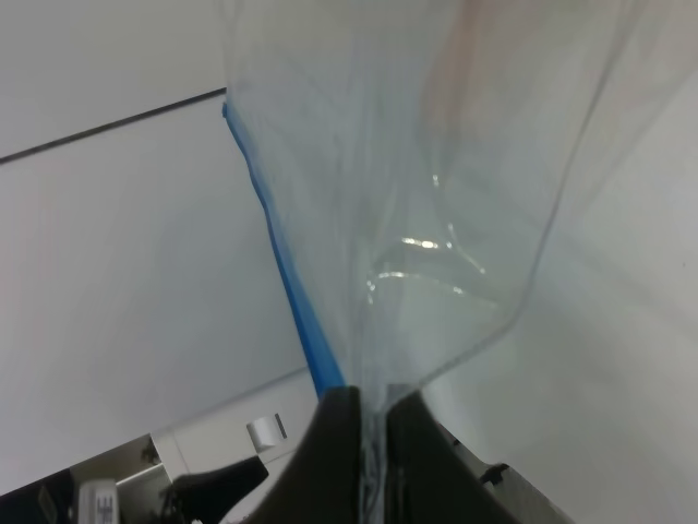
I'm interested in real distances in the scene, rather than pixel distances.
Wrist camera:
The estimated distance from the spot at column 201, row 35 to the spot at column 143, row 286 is 27.2cm.
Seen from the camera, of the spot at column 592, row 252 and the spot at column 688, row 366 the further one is the spot at column 592, row 252.
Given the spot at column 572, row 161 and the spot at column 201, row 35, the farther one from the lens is the spot at column 201, row 35.
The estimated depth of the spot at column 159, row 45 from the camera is 60.5cm.
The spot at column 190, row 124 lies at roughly 66.2cm from the camera.
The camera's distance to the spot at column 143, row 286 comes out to 71.7cm.
